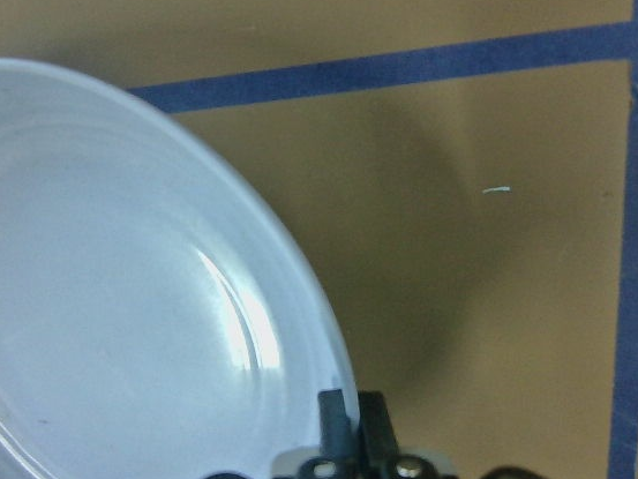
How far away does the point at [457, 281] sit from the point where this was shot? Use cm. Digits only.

18.5

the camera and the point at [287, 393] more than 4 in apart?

Yep.

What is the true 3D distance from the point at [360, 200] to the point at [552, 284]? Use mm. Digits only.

70

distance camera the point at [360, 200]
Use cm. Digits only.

18.1

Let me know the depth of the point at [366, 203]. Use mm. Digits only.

181

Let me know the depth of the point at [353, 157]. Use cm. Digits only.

17.7

